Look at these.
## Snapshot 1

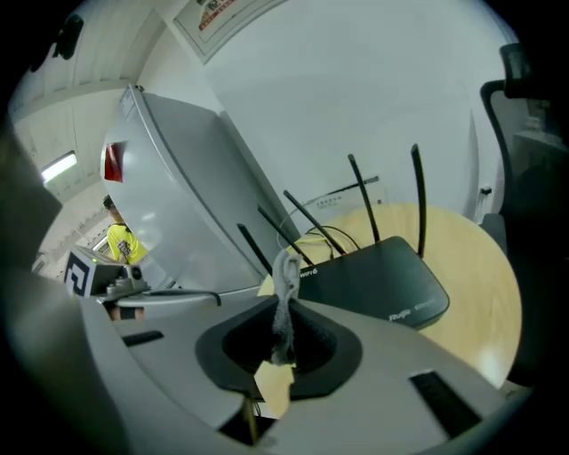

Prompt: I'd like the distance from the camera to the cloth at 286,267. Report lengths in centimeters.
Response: 12.0 centimeters

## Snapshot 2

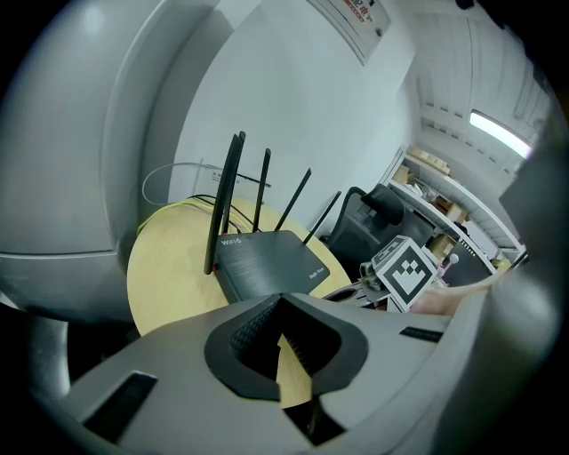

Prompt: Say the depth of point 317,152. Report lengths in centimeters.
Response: 62.4 centimeters

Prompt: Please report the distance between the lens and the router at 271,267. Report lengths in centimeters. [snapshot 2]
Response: 24.4 centimeters

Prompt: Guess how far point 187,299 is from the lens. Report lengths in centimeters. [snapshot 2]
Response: 15.9 centimeters

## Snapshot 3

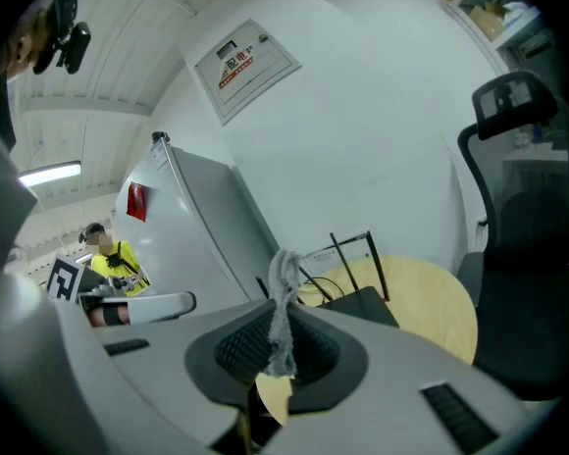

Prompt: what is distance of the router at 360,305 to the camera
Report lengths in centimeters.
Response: 33.1 centimeters

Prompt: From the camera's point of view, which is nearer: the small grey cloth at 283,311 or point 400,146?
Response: the small grey cloth at 283,311

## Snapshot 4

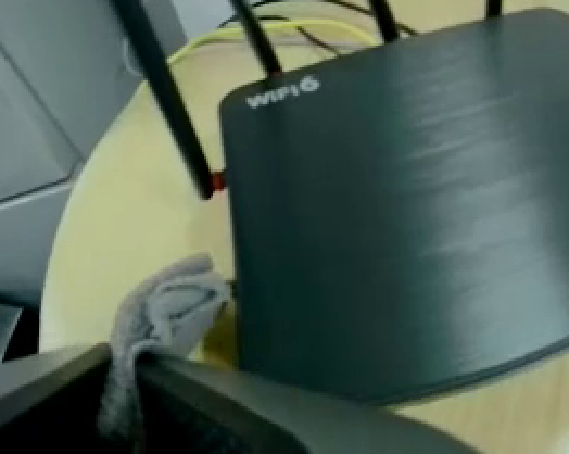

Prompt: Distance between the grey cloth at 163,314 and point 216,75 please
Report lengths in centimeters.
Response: 25.1 centimeters

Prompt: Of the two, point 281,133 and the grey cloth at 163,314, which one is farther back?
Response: point 281,133

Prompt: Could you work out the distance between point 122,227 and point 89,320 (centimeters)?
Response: 6.7 centimeters

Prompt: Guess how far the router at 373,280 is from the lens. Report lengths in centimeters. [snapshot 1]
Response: 19.1 centimeters

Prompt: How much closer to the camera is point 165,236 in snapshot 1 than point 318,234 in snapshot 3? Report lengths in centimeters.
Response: 27.7 centimeters

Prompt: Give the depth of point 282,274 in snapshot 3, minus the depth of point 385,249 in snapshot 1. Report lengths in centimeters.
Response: -10.3 centimeters

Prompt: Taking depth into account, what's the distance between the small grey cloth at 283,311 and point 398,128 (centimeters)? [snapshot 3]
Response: 74.4 centimeters

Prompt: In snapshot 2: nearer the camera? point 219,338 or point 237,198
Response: point 219,338

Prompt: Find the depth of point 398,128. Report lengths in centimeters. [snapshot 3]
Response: 44.4 centimeters

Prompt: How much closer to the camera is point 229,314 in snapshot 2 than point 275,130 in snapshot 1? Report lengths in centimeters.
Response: 37.7 centimeters

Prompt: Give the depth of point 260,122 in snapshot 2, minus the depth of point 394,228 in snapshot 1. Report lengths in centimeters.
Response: 11.8 centimeters

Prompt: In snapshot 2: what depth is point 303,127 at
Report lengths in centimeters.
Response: 50.1 centimeters

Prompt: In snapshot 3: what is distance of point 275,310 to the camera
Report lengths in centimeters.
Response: 10.1 centimeters

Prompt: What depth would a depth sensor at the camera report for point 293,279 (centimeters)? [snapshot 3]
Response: 11.6 centimeters

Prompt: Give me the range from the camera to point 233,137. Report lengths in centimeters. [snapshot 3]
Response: 67.5 centimeters

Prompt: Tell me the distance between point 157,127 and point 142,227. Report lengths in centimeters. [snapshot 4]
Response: 10.8 centimeters

